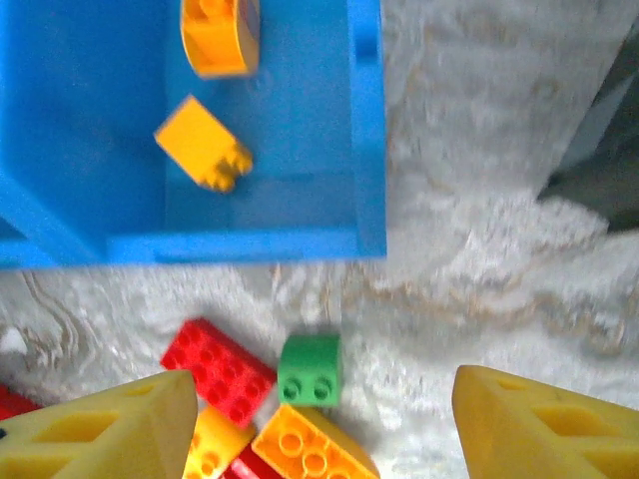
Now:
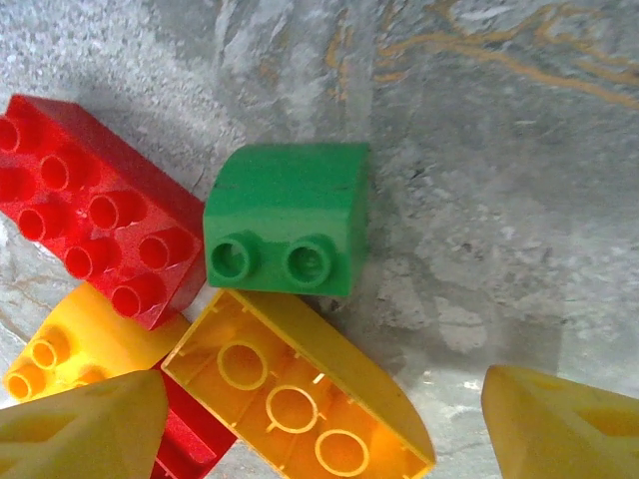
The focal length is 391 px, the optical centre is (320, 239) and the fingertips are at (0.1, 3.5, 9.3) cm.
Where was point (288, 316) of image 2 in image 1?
[312, 416]
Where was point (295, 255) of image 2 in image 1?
[315, 388]
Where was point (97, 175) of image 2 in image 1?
[224, 355]
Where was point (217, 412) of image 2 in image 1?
[279, 469]
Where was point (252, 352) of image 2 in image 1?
[295, 436]
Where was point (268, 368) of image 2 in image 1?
[303, 443]
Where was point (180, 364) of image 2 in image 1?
[261, 445]
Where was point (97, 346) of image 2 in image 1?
[213, 440]
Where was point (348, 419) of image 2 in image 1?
[341, 465]
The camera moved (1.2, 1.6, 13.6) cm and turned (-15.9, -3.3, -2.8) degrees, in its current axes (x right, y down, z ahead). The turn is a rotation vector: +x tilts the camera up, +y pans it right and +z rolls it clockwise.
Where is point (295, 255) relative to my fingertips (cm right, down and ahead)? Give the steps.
Same point in image 1: (315, 388)
Lens distortion: small
Without the rotation = (315, 388) rotated by (15.9, 3.3, 2.8) degrees = (333, 273)
Shift in x = 333 - 295 = 38 px
Pixels from centre = 333 - 320 = 13 px
Depth = (focal length · move right - pixels from centre · move ahead) / shift = (391 · 1.2 - 13 · 13.6) / 38 = (469.2 - 176.8) / 38 = 292.4 / 38 = 7.7 cm
Right of the camera = (x - centre x) · depth / focal length = (295 - 320) · 7.7 / 391 = -0.5 cm
Down from the camera = (y - centre y) · depth / focal length = (255 - 239) · 7.7 / 391 = 0.3 cm
From the fingertips = (right, down, depth) - fingertips = (-0.5, 0.3, 7.7) - (0.1, 3.5, 9.3) = (-0.6, -3.2, -1.6) cm
Would closing now pinch that exact spot? no
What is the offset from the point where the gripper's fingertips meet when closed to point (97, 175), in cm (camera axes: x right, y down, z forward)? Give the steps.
Same point in image 1: (224, 355)
Lens distortion: small
Without the rotation = (224, 355) rotated by (15.9, 3.3, 2.8) degrees = (248, 239)
Shift in x = 248 - 97 = 151 px
Pixels from centre = 248 - 320 = -72 px
Depth = (focal length · move right - pixels from centre · move ahead) / shift = (391 · 1.2 - (-72) · 13.6) / 151 = (469.2 - (-979.2)) / 151 = 1448.4 / 151 = 9.6 cm
Right of the camera = (x - centre x) · depth / focal length = (97 - 320) · 9.6 / 391 = -5.5 cm
Down from the camera = (y - centre y) · depth / focal length = (175 - 239) · 9.6 / 391 = -1.6 cm
From the fingertips = (right, down, depth) - fingertips = (-5.5, -1.6, 9.6) - (0.1, 3.5, 9.3) = (-5.6, -5.1, 0.3) cm
Would closing now pinch that exact spot? no
